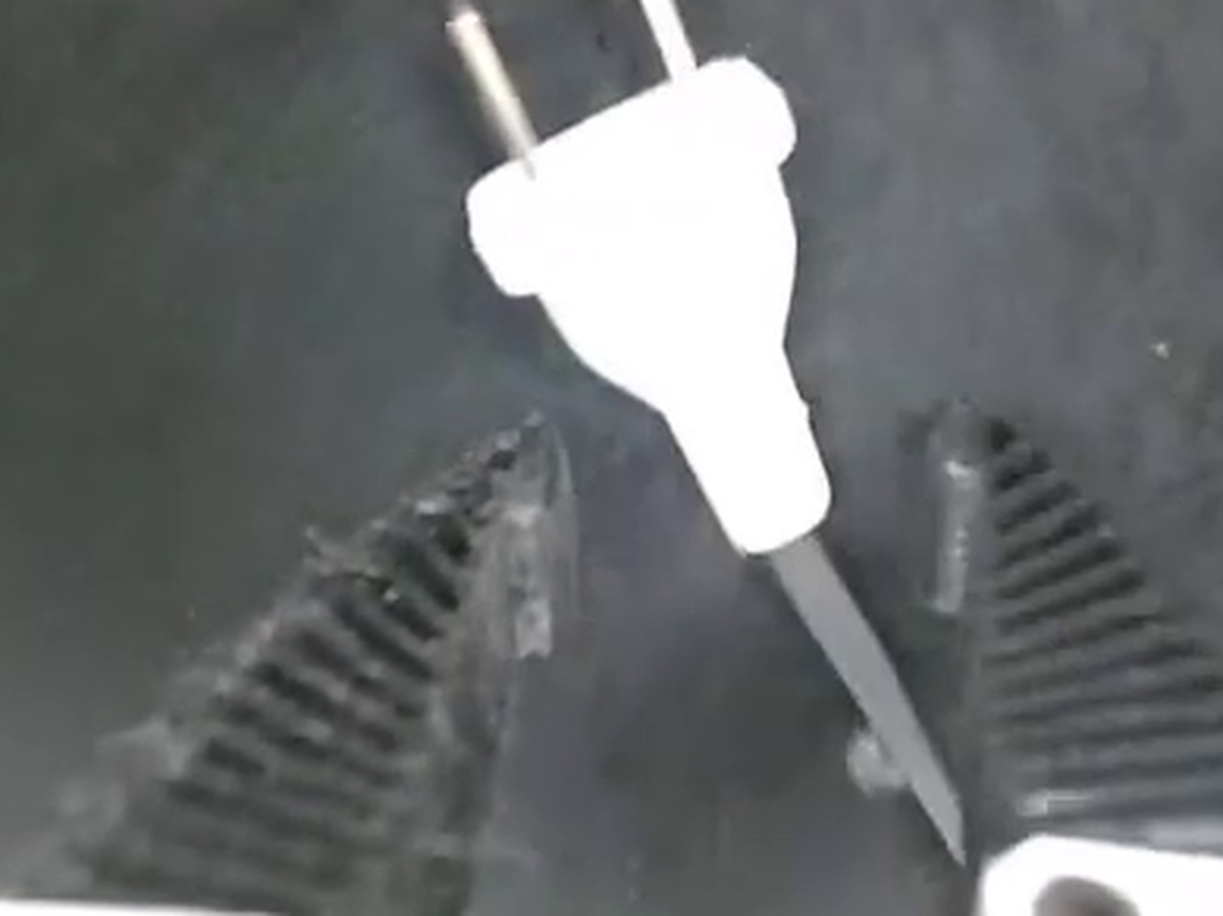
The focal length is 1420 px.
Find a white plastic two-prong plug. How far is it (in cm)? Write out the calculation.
Pixel: (644, 221)
Endpoints: (482, 260), (791, 228)
Size in the image = √((791 - 482)² + (260 - 228)²) = 311 px
Real size ≈ 2.5 cm
Depth = focal length · real size / size in the image = 1420 · 2.5 / 311 = 11.4 cm
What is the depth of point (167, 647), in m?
0.129
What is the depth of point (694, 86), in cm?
10.9
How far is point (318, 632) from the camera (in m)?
0.097
